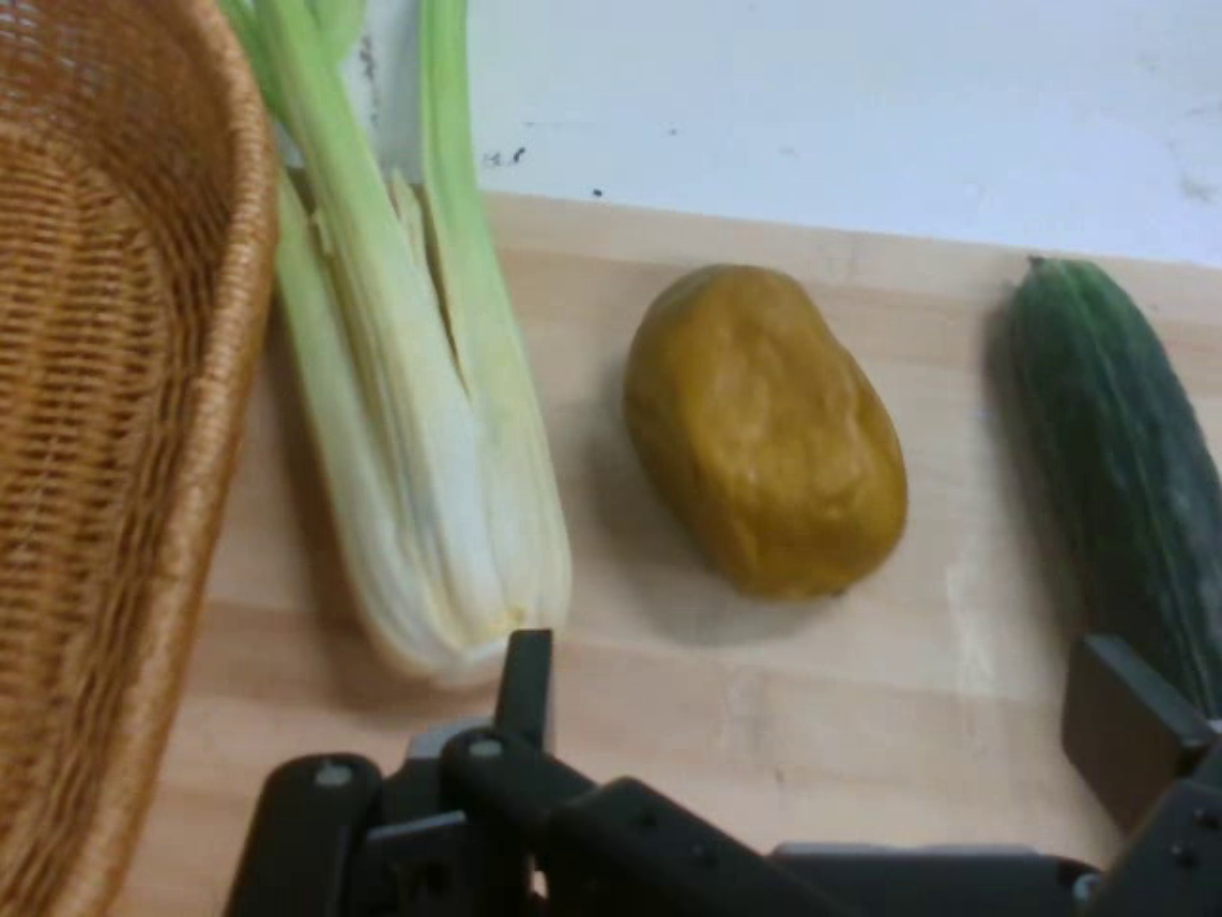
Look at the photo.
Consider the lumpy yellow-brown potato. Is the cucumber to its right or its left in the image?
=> right
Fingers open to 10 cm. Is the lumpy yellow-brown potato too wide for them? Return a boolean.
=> false
